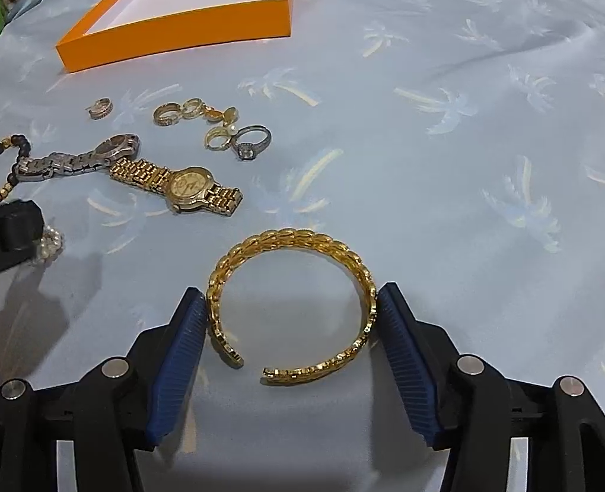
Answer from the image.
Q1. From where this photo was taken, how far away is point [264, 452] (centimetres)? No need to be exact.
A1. 10 centimetres

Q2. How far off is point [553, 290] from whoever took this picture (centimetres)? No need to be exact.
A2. 12 centimetres

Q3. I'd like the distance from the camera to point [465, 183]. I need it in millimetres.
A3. 155 millimetres

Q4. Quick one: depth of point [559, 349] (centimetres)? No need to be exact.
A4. 11 centimetres

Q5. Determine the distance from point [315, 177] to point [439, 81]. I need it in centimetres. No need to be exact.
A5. 11 centimetres

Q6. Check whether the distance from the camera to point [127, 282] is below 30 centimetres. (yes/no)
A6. yes

